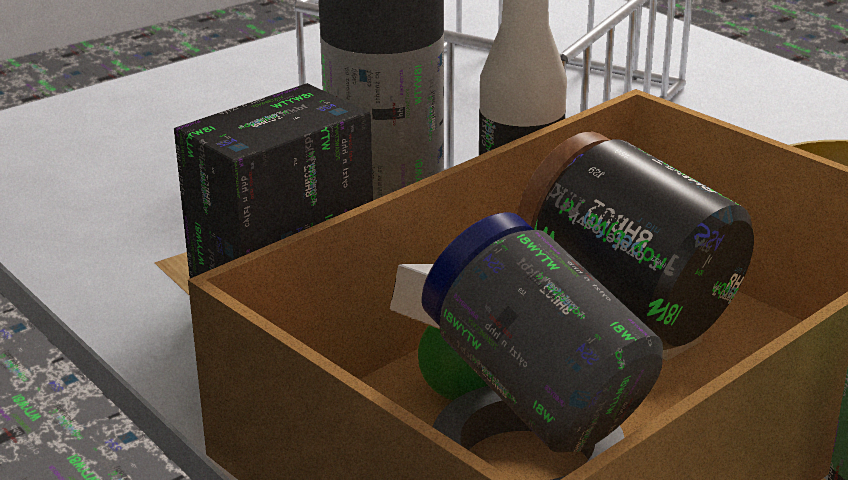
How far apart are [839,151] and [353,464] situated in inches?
20.90

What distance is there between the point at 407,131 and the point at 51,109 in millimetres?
426

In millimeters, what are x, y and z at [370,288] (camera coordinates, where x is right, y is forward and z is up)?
(-33, 842, -30)

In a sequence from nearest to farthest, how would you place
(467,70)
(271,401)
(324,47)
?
(271,401) < (324,47) < (467,70)

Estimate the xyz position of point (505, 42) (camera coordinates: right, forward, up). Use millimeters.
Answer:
(54, 916, 132)

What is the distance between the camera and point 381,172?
98.0 centimetres

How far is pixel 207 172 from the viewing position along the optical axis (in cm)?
78.8

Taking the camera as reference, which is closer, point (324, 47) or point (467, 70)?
point (324, 47)

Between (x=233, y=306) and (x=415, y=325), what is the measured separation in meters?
0.189

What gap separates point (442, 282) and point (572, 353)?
79mm

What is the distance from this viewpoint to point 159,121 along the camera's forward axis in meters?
1.217

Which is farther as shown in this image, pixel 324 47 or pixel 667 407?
pixel 324 47

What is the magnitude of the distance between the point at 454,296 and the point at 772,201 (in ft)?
1.074

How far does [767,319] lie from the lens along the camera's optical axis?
923mm

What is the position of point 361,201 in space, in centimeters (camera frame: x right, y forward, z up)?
(-3.8, 84.0, 2.4)

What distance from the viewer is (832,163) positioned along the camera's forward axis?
2.839ft

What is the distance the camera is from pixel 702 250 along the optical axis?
2.330ft

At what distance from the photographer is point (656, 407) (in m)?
0.838

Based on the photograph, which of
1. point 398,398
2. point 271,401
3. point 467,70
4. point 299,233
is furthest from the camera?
point 467,70

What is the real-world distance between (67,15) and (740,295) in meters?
3.117

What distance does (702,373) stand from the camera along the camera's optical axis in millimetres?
869

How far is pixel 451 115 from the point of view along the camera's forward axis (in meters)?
1.079

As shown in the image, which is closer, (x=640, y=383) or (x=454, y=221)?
(x=640, y=383)
